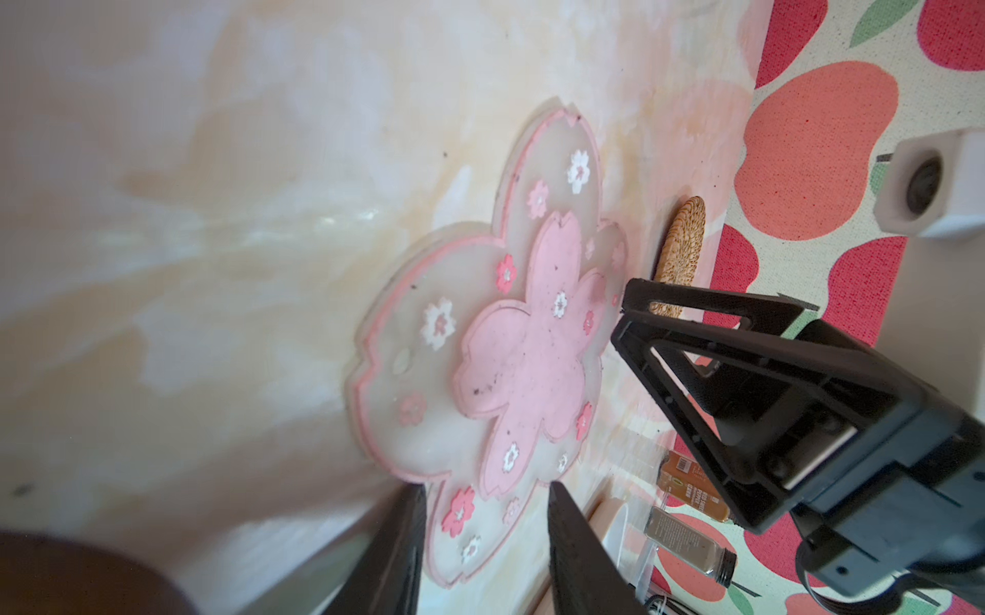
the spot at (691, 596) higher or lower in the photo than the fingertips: lower
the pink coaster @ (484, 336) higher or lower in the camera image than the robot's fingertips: higher
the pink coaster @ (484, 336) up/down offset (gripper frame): 1.3 inches up
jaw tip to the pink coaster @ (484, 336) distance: 1.6 inches
